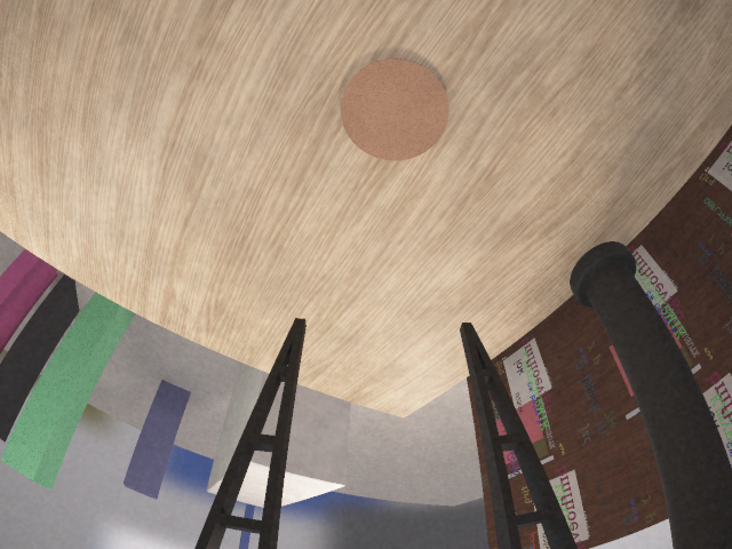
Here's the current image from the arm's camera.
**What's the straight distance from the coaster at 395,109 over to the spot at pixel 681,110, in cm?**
29.9

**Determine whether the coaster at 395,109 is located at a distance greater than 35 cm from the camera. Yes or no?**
no

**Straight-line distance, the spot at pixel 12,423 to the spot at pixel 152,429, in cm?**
109.0

